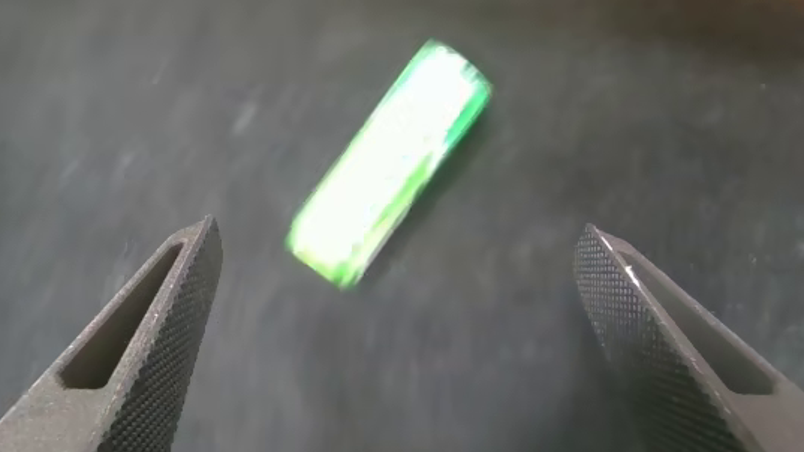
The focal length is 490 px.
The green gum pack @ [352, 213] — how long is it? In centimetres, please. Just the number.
8.9
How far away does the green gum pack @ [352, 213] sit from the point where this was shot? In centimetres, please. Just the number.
16.9
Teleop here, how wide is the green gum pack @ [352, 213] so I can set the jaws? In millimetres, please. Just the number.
30
